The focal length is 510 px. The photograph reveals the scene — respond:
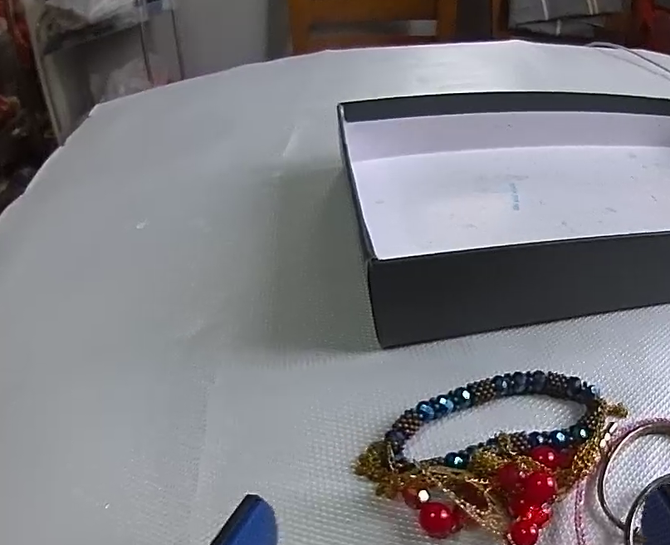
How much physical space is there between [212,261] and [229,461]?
0.12 m

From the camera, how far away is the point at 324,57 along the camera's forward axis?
22.44 inches

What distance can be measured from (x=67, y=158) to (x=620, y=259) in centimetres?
47.1

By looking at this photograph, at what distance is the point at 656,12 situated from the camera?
97.2cm

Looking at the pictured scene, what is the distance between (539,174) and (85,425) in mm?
268

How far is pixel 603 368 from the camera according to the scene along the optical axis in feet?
0.55

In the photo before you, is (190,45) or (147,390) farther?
(190,45)

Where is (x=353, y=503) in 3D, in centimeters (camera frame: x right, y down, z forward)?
(0.3, 6.8, 14.2)

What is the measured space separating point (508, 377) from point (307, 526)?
0.08 meters

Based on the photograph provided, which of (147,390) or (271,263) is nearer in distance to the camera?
(147,390)

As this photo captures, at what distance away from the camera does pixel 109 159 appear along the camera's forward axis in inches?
16.11

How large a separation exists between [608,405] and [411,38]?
119.8cm

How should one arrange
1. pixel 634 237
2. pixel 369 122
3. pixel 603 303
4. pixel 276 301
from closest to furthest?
pixel 634 237, pixel 603 303, pixel 276 301, pixel 369 122

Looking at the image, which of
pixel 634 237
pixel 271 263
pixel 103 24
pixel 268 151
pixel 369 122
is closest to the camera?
pixel 634 237

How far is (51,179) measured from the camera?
15.96 inches

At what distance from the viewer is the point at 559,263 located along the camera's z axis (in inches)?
6.65

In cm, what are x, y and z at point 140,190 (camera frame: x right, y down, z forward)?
(-13.9, -6.1, 34.2)

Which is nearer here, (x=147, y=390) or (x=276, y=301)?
(x=147, y=390)

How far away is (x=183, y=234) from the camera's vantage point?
0.28m

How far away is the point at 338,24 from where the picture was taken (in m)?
1.18

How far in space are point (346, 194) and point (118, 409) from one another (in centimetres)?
16.7

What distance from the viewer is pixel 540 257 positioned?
0.17 meters

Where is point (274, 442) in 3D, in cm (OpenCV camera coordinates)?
(-2.2, 5.5, 16.4)
